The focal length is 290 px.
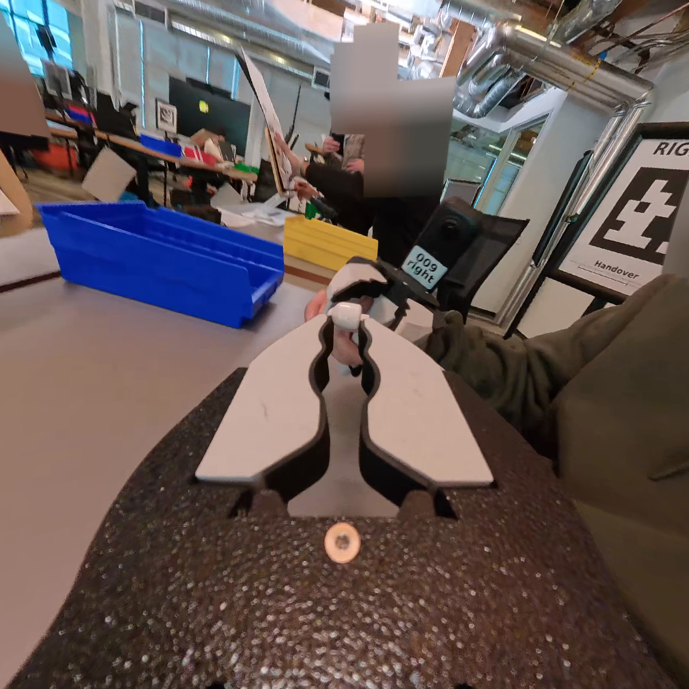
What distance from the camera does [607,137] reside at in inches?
117.32

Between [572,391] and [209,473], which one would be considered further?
[572,391]

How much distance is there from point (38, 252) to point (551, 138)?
454.4 centimetres

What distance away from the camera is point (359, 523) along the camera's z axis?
52mm

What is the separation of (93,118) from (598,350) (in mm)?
4166

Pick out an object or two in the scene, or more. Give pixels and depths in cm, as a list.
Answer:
- small white plug [346, 315]: 13.1 cm

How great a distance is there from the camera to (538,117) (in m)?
3.572

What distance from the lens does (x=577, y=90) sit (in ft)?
9.324

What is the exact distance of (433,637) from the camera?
40 mm

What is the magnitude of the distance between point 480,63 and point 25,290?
424.7 cm

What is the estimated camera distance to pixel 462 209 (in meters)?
0.251

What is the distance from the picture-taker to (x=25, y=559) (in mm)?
166

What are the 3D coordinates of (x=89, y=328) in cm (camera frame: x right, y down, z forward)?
(-31.2, -2.0, 35.3)

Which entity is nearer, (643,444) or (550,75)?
(643,444)

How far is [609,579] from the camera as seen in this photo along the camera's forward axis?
20.2 cm

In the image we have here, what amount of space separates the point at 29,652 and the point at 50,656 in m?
0.181

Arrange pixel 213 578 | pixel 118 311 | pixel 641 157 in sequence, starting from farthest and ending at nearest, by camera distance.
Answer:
pixel 641 157 > pixel 118 311 > pixel 213 578

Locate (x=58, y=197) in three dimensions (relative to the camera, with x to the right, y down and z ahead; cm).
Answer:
(-301.1, -154.2, 304.2)
